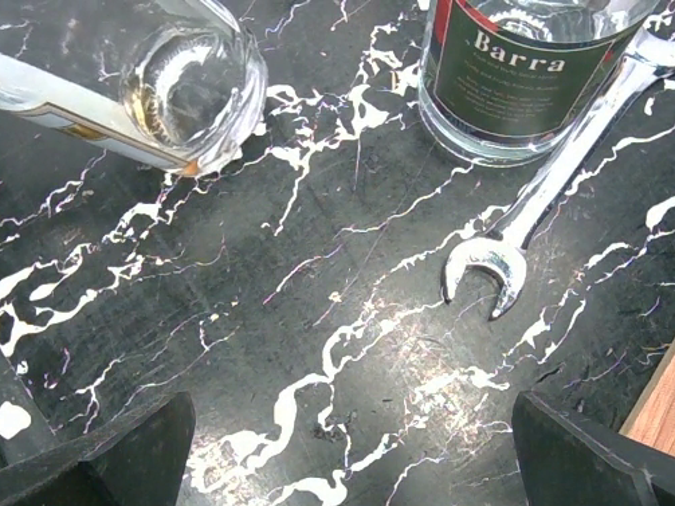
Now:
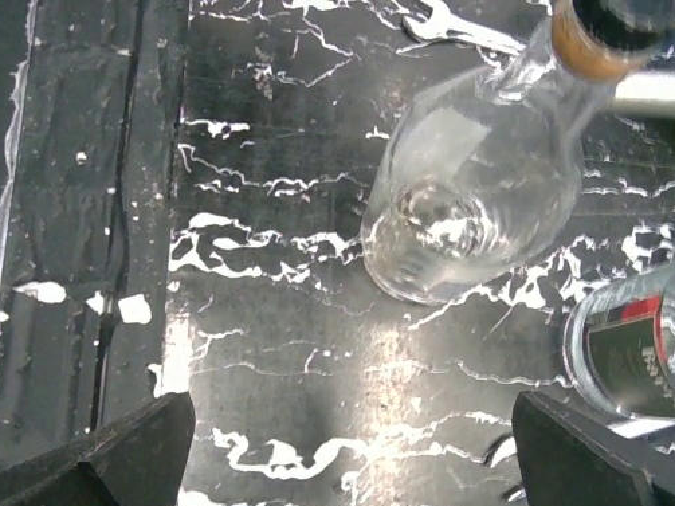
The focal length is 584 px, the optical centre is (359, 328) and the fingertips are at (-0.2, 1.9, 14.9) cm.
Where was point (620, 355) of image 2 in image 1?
[467, 77]
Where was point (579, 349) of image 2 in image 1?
[445, 123]
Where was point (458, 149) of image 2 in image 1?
out of view
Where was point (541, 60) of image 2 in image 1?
out of view
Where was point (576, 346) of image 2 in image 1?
[442, 124]
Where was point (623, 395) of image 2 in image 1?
[516, 121]
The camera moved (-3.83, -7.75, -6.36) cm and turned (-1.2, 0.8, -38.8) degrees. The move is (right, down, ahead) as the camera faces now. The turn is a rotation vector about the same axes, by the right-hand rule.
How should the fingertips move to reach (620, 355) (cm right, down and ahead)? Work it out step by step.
Same point in image 1: (467, 77)
Lens distortion: small
With the camera's turn undone = (467, 77) rotated by (1.2, -0.8, 38.8) degrees = (598, 186)
Disparity in y = 186 − 355 = -169 px
Pixels from centre = 186 − 328 = -142 px
Depth = (focal length × move down − pixels from centre × move ahead) ÷ disparity = (584 × (-7.75) − (-142) × (-6.36)) ÷ (-169) = (-4526 − 903.12) ÷ (-169) = -5429.12 ÷ (-169) = 32.1 cm
Right of the camera ≈ 14.5 cm
Down from the camera ≈ 1.5 cm
Offset = (right, down, depth) − fingertips = (14.5, 1.5, 32.1) − (-0.2, 1.9, 14.9) = (14.7, -0.4, 17.2) cm
Between the fingers? no
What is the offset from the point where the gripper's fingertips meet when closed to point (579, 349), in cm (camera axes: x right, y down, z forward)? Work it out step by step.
Same point in image 1: (445, 123)
Lens distortion: small
With the camera's turn undone = (445, 123) rotated by (1.2, -0.8, 38.8) degrees = (551, 208)
Disparity in y = 208 − 349 = -141 px
Pixels from centre = 208 − 328 = -120 px
Depth = (focal length × move down − pixels from centre × move ahead) ÷ disparity = (584 × (-7.75) − (-120) × (-6.36)) ÷ (-141) = (-4526 − 763.2) ÷ (-141) = -5289.2 ÷ (-141) = 37.5 cm
Right of the camera = (x − centre x) × depth ÷ focal length = (579 − 359) × 37.5 ÷ 584 = 14.1 cm
Down from the camera = (y − centre y) × depth ÷ focal length = (349 − 328) × 37.5 ÷ 584 = 1.3 cm
Offset = (right, down, depth) − fingertips = (14.1, 1.3, 37.5) − (-0.2, 1.9, 14.9) = (14.3, -0.6, 22.6) cm
Between the fingers? no
